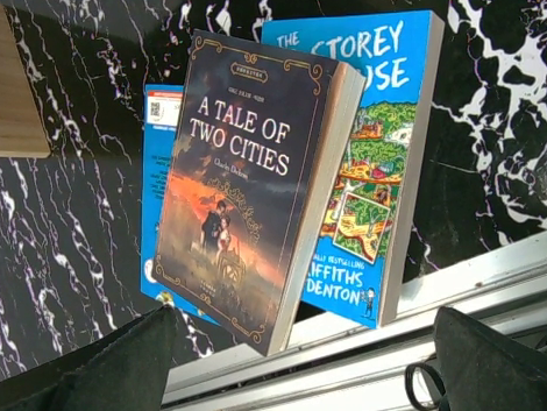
[request] Loading items starting from the right side of the image, is the blue book at pixel (354,281) loaded before or after the dark book at pixel (269,112)?
[reply] before
[request] Suppose each object is pasted where the other one was. Is the dark book at pixel (269,112) now to the right or left of the blue book at pixel (354,281)?
[reply] right
